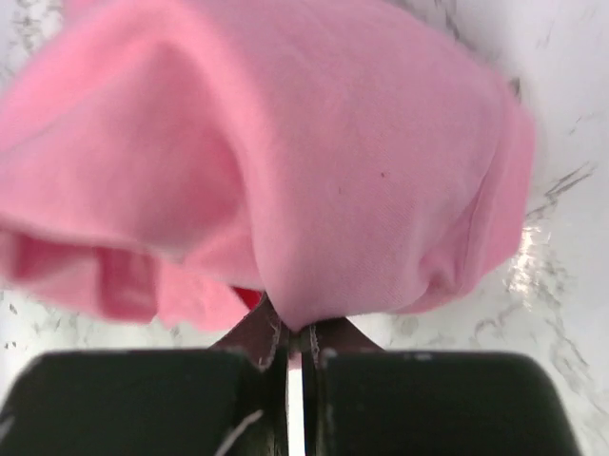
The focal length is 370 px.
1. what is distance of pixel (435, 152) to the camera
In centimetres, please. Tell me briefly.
The z-distance from the camera to pixel (435, 152) is 11.4 cm.
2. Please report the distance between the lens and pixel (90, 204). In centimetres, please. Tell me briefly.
The z-distance from the camera to pixel (90, 204) is 12.1 cm.
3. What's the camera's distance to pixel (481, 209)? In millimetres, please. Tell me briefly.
Pixel (481, 209) lies at roughly 127 mm from the camera.
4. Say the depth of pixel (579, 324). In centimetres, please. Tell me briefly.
The z-distance from the camera to pixel (579, 324) is 14.6 cm.
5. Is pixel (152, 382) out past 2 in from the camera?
no
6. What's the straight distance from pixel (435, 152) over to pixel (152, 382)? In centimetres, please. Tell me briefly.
The direct distance between pixel (435, 152) and pixel (152, 382) works out to 10.5 cm.
